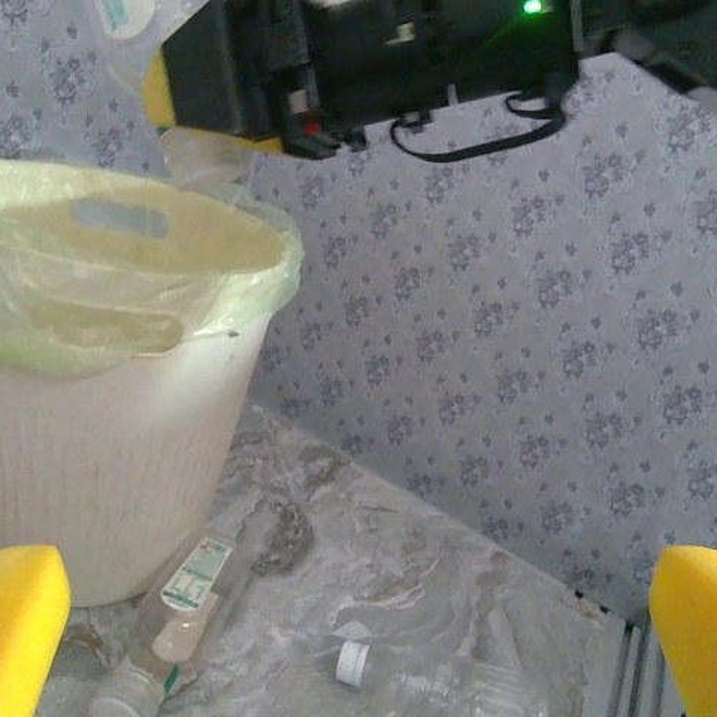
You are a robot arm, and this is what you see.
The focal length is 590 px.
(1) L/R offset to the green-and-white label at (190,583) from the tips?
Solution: 126 mm to the left
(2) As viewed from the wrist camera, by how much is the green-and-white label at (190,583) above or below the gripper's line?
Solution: 277 mm down
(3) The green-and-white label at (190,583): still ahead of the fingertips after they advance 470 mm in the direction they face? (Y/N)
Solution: N
